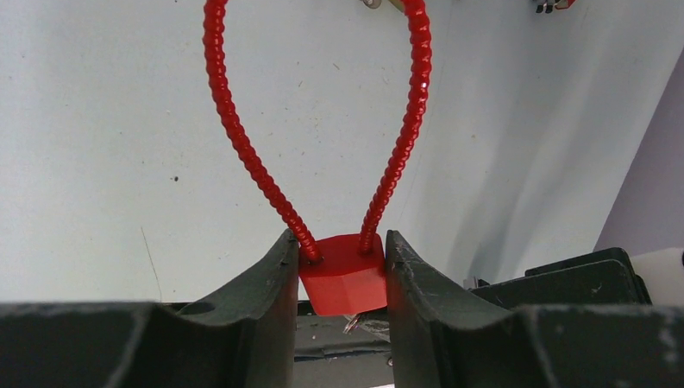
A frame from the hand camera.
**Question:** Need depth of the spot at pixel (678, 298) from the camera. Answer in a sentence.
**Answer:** Seen from the camera, the spot at pixel (678, 298) lies at a depth of 16.1 cm.

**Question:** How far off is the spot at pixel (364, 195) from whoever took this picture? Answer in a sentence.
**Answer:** The depth of the spot at pixel (364, 195) is 39.4 cm.

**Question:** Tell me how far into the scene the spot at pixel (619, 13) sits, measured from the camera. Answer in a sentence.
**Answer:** The distance between the lens and the spot at pixel (619, 13) is 46.6 cm.

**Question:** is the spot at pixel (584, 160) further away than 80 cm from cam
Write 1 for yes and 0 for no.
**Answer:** 0

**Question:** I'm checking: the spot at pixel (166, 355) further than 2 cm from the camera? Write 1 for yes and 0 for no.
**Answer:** 1

